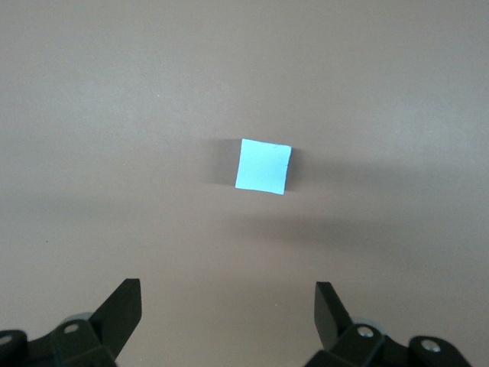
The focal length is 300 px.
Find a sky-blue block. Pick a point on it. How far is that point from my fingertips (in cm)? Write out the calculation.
Where the fingertips would meet: pixel (228, 298), depth ≈ 16.4 cm
Sky-blue block: pixel (263, 160), depth ≈ 35.0 cm
Ahead = object depth - fingertip depth = 35.0 - 16.4 = 18.6 cm
Right of the fingertips ≈ 3.0 cm
Down from the fingertips ≈ -9.3 cm
Straight-line distance = √(ahead² + right² + down²) = √(18.6² + 3.0² + (-9.3)²) = 21.0 cm
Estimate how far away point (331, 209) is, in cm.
41.8
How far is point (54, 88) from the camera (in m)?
0.40
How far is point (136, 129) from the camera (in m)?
0.40
